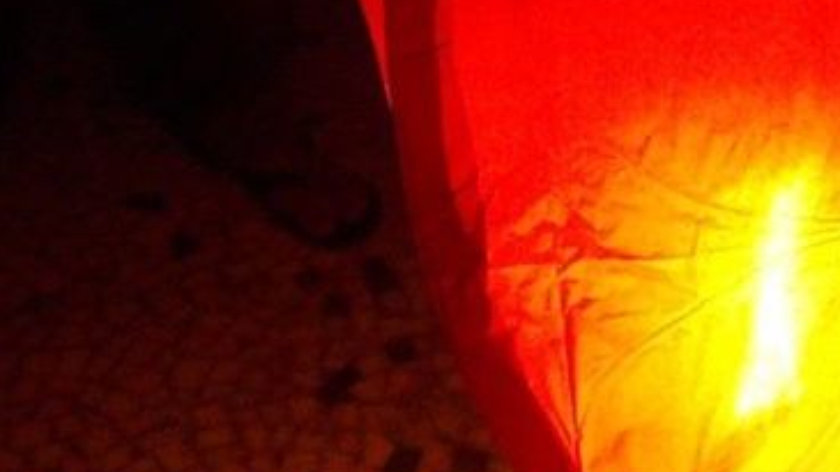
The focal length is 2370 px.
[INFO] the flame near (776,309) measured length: 14 cm
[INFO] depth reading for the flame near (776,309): 139 cm
